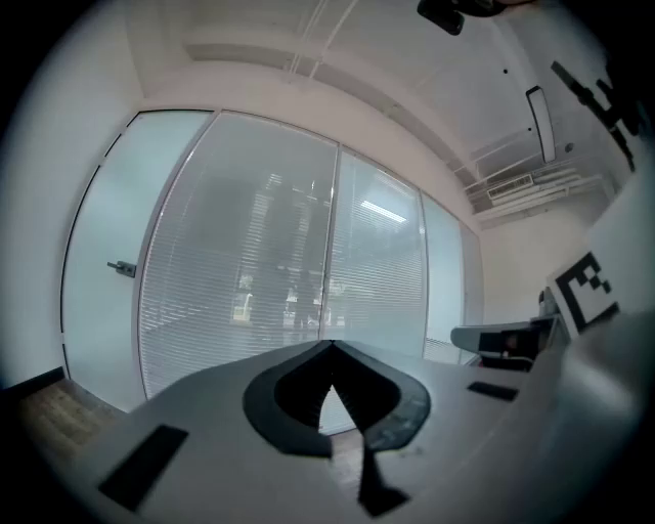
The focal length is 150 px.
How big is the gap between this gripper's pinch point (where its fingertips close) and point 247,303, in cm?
95.3

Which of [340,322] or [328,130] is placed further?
[328,130]

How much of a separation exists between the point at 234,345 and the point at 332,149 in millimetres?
1837

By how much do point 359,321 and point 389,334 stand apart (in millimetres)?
380

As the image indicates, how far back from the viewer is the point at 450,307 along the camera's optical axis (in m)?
1.86

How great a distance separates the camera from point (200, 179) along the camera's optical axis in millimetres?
834

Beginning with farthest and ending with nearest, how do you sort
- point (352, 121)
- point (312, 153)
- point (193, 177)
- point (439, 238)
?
point (439, 238) → point (352, 121) → point (312, 153) → point (193, 177)

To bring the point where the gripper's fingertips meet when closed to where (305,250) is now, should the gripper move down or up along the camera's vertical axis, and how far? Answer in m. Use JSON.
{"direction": "up", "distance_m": 0.139}

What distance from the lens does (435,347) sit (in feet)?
5.26

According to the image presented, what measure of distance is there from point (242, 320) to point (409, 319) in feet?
5.00

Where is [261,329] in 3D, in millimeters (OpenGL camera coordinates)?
(-428, -427, -893)

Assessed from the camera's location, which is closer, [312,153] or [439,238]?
[312,153]

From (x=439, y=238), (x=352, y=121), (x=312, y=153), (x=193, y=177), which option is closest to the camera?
(x=193, y=177)

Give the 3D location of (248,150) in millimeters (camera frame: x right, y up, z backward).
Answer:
(-649, 897, -1001)

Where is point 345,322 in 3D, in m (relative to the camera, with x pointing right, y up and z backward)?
(0.128, -0.469, -1.137)

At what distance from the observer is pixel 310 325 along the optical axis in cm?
102.4

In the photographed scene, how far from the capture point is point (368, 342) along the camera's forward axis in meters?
1.20

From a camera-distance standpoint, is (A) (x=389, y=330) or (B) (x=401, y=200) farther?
(B) (x=401, y=200)

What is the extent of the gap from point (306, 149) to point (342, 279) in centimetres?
120.6

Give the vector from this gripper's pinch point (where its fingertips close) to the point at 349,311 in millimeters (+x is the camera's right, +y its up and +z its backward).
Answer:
(153, -334, -1055)

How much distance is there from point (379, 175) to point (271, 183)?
46.99 inches

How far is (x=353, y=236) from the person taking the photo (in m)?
1.28

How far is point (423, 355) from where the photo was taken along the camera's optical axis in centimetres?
148.7

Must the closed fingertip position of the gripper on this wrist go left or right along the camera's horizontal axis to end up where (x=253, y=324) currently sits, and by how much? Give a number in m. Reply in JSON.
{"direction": "left", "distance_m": 0.483}

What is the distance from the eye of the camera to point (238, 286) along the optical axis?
34.58 inches

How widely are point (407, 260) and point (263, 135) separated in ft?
6.07

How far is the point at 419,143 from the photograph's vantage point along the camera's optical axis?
2.30m
